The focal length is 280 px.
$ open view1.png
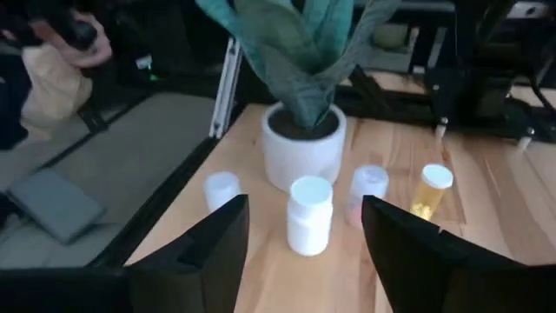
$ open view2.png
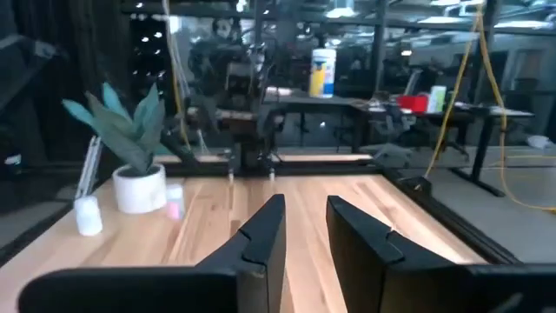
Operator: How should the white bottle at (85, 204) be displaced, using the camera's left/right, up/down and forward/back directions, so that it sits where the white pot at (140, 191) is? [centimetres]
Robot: Right: 5.2 centimetres / up: 1.4 centimetres / forward: 7.6 centimetres.
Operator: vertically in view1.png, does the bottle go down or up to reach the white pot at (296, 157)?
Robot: Up.
